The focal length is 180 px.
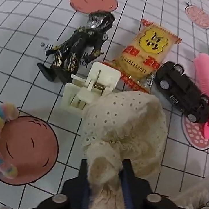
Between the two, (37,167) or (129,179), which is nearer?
(129,179)

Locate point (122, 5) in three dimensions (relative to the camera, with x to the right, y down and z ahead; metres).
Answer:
(0.026, -0.148, 0.236)

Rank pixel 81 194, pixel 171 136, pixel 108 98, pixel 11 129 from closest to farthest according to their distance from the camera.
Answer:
pixel 81 194 < pixel 108 98 < pixel 11 129 < pixel 171 136

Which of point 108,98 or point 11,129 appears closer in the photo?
point 108,98

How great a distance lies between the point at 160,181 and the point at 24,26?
233 mm

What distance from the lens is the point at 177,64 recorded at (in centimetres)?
17.8

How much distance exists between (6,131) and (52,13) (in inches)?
6.24

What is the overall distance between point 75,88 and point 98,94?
0.02 metres

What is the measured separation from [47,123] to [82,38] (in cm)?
8.7

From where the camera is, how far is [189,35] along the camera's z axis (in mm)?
242

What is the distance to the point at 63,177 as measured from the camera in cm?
14.3

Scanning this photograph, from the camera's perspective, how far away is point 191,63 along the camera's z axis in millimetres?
219

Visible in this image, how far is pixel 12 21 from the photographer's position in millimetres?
193

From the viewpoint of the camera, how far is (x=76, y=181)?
9.0 cm

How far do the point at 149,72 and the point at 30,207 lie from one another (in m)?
0.17

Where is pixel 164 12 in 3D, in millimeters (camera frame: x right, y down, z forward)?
(95, -149, 250)

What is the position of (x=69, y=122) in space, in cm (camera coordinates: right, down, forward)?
(-3.2, 1.7, 16.1)

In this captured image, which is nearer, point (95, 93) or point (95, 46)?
point (95, 93)

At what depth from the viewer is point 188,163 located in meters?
0.17

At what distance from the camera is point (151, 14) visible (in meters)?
0.24

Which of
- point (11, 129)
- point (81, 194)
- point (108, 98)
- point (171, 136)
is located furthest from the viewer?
point (171, 136)

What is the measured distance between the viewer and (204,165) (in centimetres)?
17.0

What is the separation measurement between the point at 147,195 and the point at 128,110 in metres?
0.06
